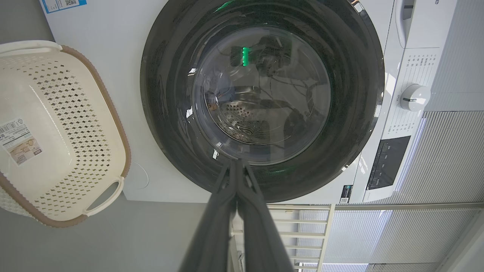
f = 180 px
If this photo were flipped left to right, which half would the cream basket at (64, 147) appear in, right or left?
Right.
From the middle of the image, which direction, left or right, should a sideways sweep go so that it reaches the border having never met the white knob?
Left.
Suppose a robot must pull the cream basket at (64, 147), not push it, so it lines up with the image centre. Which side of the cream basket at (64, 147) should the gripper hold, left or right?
Right.
